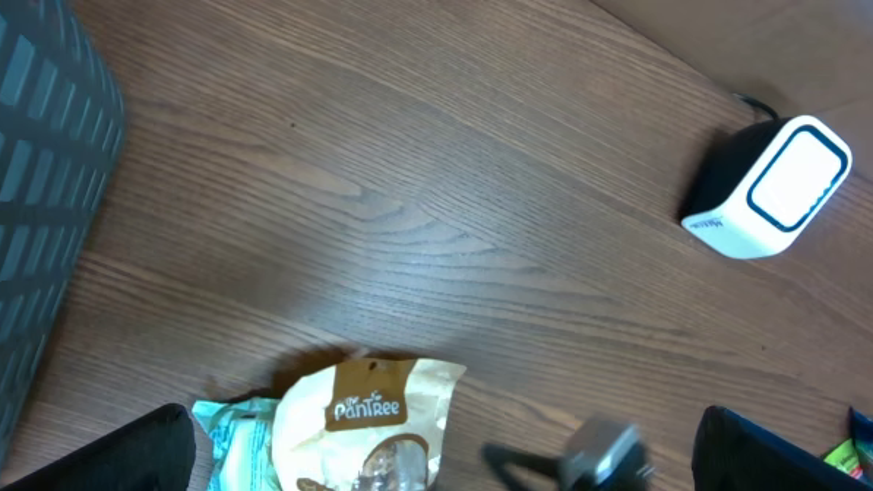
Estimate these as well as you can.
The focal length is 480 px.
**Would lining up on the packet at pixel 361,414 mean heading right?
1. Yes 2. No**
2

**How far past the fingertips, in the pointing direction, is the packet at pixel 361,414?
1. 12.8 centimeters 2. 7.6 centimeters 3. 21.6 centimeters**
3

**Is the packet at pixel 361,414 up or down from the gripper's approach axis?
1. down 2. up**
1

